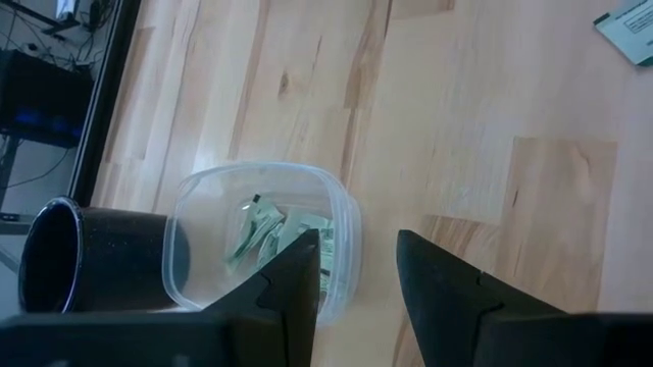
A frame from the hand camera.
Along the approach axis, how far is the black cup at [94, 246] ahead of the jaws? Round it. That'd be 4 inches.
